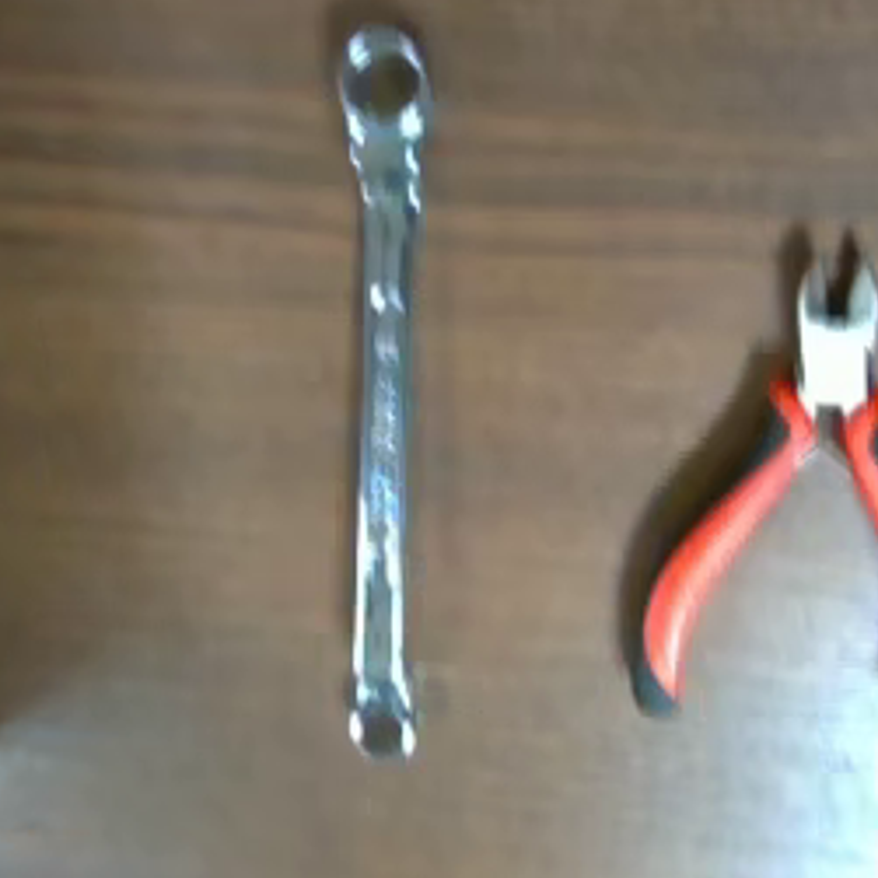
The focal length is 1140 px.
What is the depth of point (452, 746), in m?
0.283
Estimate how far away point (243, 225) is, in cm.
24.5
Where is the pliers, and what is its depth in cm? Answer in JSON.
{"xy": [827, 393], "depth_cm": 23.0}
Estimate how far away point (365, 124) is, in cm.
23.3
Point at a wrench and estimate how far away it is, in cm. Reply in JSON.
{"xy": [379, 78], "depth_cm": 23.0}
